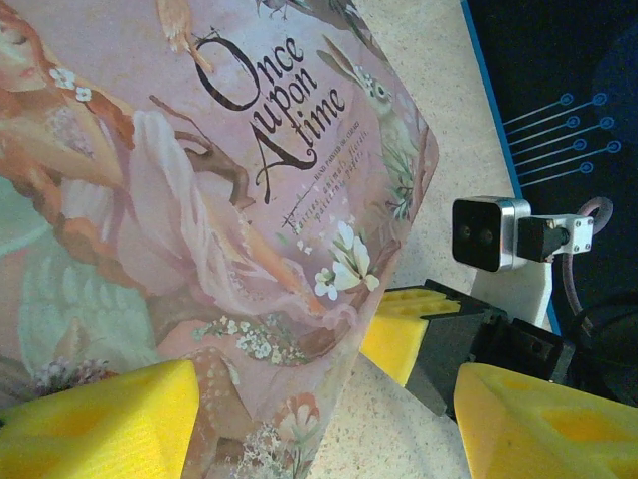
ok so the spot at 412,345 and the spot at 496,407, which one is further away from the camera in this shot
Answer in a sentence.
The spot at 412,345 is further away.
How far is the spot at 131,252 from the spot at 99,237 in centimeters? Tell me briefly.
Just about 0.8 centimetres.
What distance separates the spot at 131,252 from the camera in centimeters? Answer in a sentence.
The depth is 10.1 centimetres.
